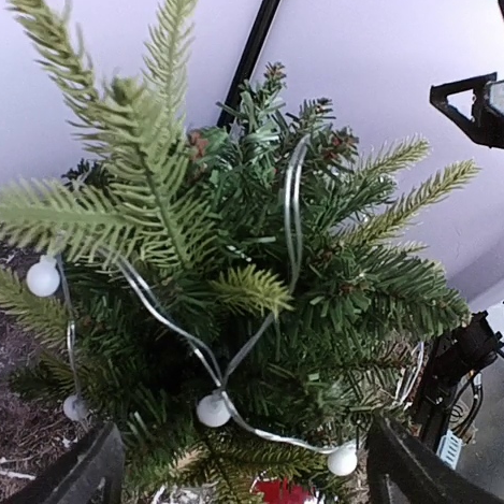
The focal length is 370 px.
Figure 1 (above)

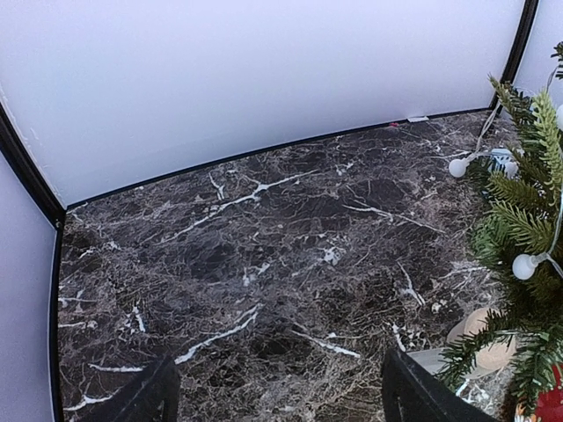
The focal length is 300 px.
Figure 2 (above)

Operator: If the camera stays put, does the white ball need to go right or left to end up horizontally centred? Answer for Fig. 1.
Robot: Right.
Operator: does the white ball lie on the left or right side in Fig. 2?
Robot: Right.
